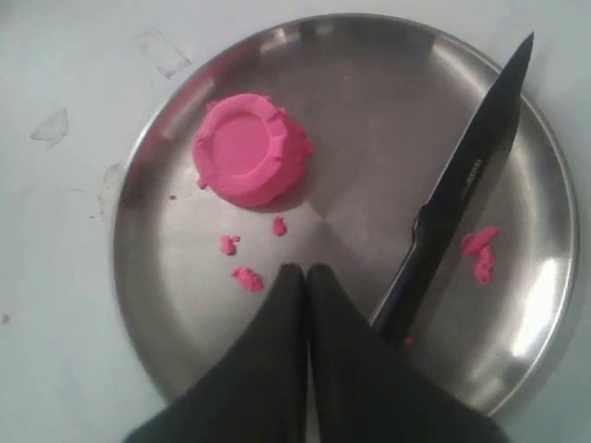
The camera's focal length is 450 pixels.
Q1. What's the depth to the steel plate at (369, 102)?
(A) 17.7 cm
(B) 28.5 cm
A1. B

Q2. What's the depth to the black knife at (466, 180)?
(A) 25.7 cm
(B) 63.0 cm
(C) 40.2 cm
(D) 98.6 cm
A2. A

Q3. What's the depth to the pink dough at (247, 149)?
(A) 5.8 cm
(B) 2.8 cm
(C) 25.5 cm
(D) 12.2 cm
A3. C

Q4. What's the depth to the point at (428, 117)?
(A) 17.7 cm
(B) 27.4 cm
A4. B

